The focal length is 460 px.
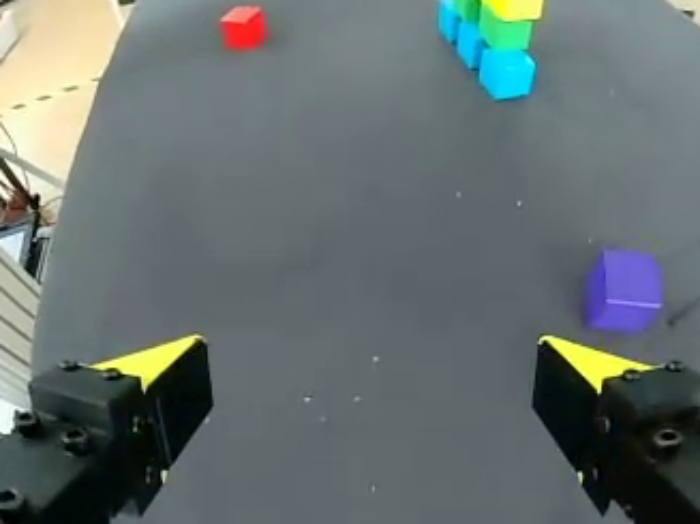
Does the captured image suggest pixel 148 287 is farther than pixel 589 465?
Yes

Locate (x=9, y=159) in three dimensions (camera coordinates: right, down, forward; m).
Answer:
(-0.602, -0.146, 0.614)

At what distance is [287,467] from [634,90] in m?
0.366

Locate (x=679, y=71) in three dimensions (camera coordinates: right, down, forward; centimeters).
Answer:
(30.5, -16.6, 31.0)

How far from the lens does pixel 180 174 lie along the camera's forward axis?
298mm

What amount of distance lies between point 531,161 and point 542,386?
0.679 feet

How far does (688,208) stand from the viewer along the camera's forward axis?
23.3 centimetres

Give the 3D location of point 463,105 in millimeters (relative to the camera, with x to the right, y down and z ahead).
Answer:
(82, -112, 306)

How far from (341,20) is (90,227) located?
29.6 cm

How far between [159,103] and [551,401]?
36.9cm

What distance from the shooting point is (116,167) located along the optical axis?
0.311 metres

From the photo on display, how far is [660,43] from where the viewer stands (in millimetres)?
336

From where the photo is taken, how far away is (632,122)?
280mm

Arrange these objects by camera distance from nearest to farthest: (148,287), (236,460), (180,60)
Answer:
1. (236,460)
2. (148,287)
3. (180,60)

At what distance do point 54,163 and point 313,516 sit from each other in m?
1.749

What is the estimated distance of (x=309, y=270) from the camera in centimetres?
24.5

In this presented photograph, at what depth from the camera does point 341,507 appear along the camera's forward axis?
0.578 feet

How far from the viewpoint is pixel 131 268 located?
0.847 ft

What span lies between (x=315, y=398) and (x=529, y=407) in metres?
0.098

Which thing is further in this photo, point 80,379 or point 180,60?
point 180,60

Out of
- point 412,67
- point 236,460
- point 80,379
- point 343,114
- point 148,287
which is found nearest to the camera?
point 80,379

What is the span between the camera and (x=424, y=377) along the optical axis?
0.206 m

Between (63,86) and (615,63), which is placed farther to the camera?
(63,86)
